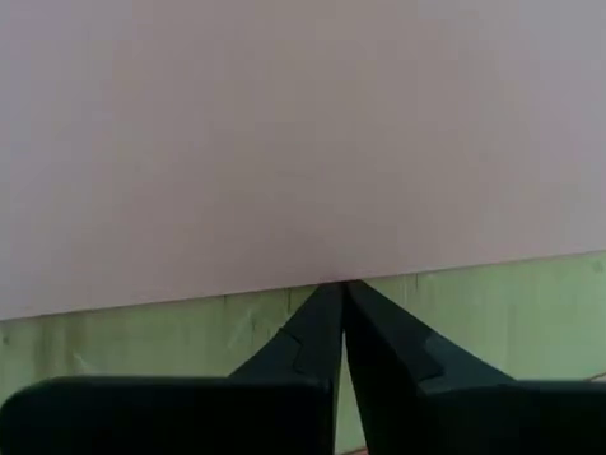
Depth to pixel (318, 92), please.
Maybe 4.6 inches.
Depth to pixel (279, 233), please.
Maybe 4.5 inches.
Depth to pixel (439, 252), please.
Maybe 5.1 inches.
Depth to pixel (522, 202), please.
Maybe 5.4 inches.
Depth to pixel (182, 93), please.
Maybe 4.1 inches.
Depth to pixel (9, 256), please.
Maybe 3.7 inches.
